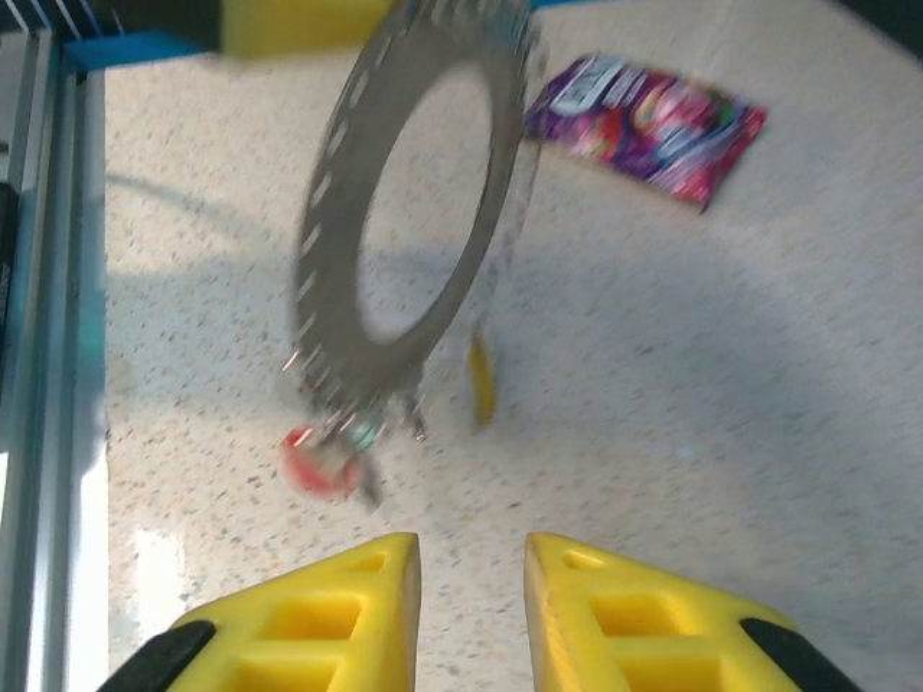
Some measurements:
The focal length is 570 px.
**Question:** So if the red key seen at 320,462 were to go to where the teal key seen at 361,428 is, what's that move in the camera's left/right, up/down and forward/back? (in metres)
**Answer:** right: 0.013 m, up: 0.011 m, back: 0.005 m

**Question:** To get the yellow key seen at 482,382 over to the red key seen at 320,462, would it have to move closer to the camera or farther from the camera?
a) closer
b) farther
**Answer:** a) closer

**Question:** Going by the photo, to move the yellow key seen at 482,382 to where the red key seen at 320,462 is, would you go right or left?
a) right
b) left
**Answer:** b) left

